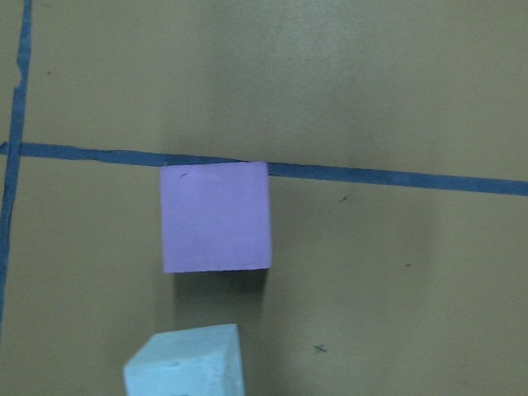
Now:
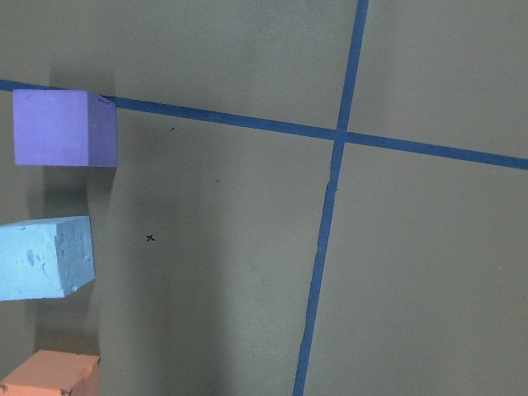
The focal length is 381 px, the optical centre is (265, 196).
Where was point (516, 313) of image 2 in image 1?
out of view
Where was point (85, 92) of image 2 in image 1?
[263, 165]
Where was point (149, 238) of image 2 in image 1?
[319, 348]
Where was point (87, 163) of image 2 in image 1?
[268, 265]
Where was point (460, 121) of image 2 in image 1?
out of view
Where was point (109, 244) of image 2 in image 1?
[264, 360]
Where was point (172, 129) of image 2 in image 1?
[344, 198]
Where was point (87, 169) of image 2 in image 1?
hidden
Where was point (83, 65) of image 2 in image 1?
[223, 122]
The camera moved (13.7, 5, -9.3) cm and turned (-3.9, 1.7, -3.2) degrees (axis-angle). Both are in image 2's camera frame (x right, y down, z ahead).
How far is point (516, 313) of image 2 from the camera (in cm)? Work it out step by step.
In image 1: out of view, so can't triangulate
Estimated depth ~ 37.9 cm
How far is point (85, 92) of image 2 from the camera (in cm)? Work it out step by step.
In image 1: (263, 165)
Lens distortion: small
Corrected for the turn = (263, 165) rotated by (3.9, -1.7, 3.2) degrees = (254, 138)
Disparity in x = 254 - 85 = 169 px
Pixels from centre = 254 - 265 = -11 px
Depth = (focal length * move right - pixels from centre * move ahead) / disparity = (381 * 13.7 - (-11) * (-9.3)) / 169 = (5219.7 - 102.3) / 169 = 5117.4 / 169 = 30.3 cm
